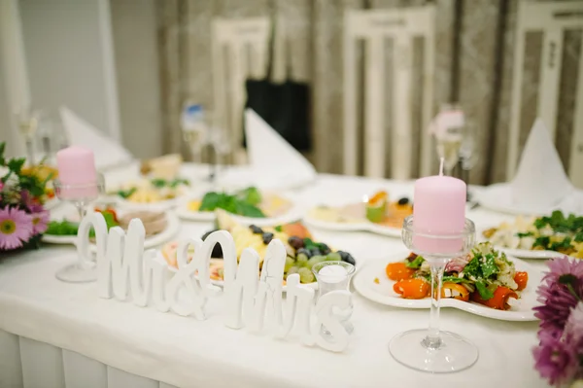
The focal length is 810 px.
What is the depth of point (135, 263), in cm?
126.9
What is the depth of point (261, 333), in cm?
118.3
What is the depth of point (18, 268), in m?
1.413
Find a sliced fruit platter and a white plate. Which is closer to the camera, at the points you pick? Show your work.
Sliced fruit platter: pixel (260, 241), depth ≈ 135.0 cm
White plate: pixel (471, 307), depth ≈ 119.9 cm
Compare the depths: 119.9 < 135.0
Answer: white plate
